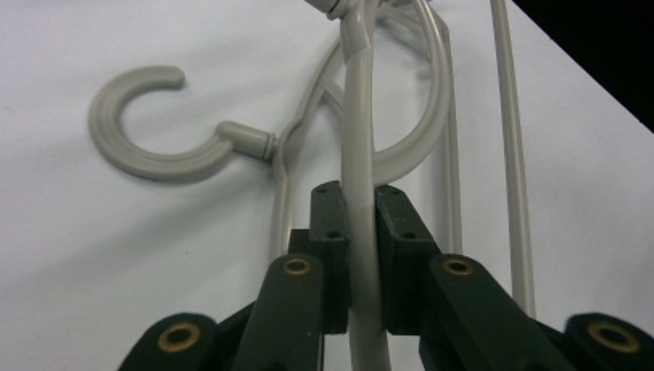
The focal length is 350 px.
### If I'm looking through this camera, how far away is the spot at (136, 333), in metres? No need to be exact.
0.12 metres

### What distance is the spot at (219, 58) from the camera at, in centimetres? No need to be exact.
20 centimetres

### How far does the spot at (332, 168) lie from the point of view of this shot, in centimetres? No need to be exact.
19 centimetres

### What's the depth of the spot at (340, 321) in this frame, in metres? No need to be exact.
0.08 metres

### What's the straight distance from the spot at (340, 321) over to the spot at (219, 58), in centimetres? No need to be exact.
17 centimetres

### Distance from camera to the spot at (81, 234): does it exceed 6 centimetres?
Yes

